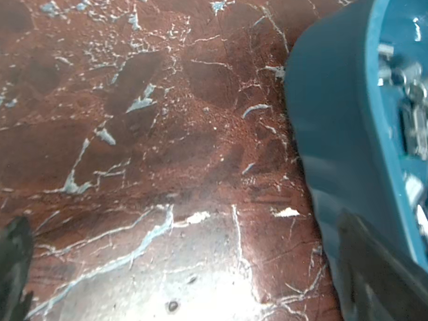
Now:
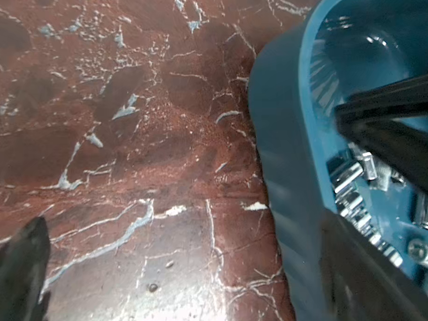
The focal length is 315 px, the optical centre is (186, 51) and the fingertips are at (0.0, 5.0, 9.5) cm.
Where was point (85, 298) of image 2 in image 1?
[95, 320]
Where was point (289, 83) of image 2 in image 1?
[351, 65]
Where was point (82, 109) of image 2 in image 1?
[91, 100]
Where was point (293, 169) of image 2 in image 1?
[345, 168]
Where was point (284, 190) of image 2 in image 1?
[320, 193]
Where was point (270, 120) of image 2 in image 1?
[311, 113]
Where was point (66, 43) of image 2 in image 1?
[73, 24]
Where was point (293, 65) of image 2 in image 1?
[355, 44]
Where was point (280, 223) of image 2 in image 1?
[325, 230]
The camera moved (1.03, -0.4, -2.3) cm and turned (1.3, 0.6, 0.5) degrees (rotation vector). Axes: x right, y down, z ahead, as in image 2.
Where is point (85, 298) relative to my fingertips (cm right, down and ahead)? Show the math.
In image 1: (95, 320)
Lens distortion: small
Corrected for the turn = (95, 320) rotated by (-1.3, -0.6, -0.5) degrees = (92, 334)
Disparity in y = 334 - 298 = 36 px
Pixels from centre = 334 - 51 = 283 px
Depth = (focal length * move down - pixels from centre * move ahead) / disparity = (315 * (-0.4) - 283 * (-2.3)) / 36 = (-126 - (-650.9)) / 36 = 524.9 / 36 = 14.6 cm
Right of the camera ≈ -4.7 cm
Down from the camera ≈ 10.8 cm
Offset = (right, down, depth) - fingertips = (-4.7, 10.8, 14.6) - (0.0, 5.0, 9.5) = (-4.7, 5.8, 5.1) cm
Would the fingertips close on that exact spot? no
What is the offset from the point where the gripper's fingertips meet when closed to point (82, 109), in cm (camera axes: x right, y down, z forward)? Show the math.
In image 1: (91, 100)
Lens distortion: small
Corrected for the turn = (91, 100) rotated by (-1.3, -0.6, -0.5) degrees = (87, 108)
Disparity in x = 87 - 82 = 5 px, too small to triangulate
Depth by eye ≈ 15.9 cm
Right of the camera = (x - centre x) * depth / focal length = (82 - 186) * 15.9 / 315 = -5.2 cm
Down from the camera = (y - centre y) * depth / focal length = (109 - 51) * 15.9 / 315 = 2.9 cm
Offset = (right, down, depth) - fingertips = (-5.2, 2.9, 15.9) - (0.0, 5.0, 9.5) = (-5.2, -2.1, 6.4) cm
Would the fingertips close on that exact spot? no
